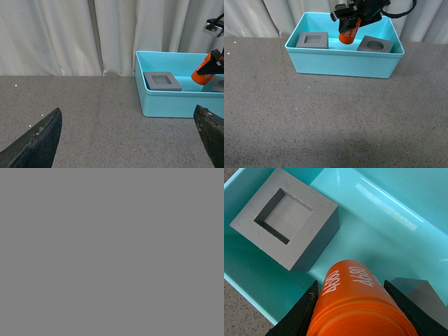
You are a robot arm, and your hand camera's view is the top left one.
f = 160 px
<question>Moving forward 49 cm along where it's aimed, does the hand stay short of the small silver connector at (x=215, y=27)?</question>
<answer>No</answer>
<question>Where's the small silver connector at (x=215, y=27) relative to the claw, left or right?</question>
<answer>Right</answer>
